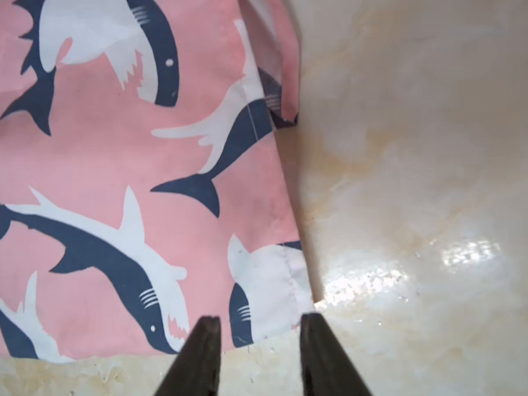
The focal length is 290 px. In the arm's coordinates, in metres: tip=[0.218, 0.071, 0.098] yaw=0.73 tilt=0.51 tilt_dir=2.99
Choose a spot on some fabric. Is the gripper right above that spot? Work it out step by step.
Fabric: pixel (62, 210)
Where the gripper would land: (298, 265)
Offset right in the image ≈ -0.146 m
Offset up in the image ≈ 0.021 m
Image right, in the arm's axes = (cos(yaw), sin(yaw)) = (cos(0.73), sin(0.73)) = (0.745, 0.667)
Image up, in the arm's axes = (-sin(yaw), cos(yaw)) = (-0.667, 0.745)
Move = offset right · image right + offset up · image up = -0.146 · (0.745, 0.667) + 0.021 · (-0.667, 0.745) = (-0.123, -0.082) m
New position = tip + move = (0.218, 0.071) + (-0.123, -0.082) = (0.095, -0.011) m
Distance to move = √((-0.123)² + (-0.082)²) = 0.148 m
Lined up (within 0.02 m)? 0.148 ≥ 0.02, so no
